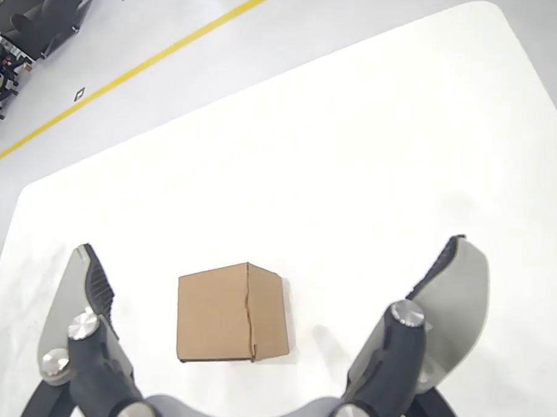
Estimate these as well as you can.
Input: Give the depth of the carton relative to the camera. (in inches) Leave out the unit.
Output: 10
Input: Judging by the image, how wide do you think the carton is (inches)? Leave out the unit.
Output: 4
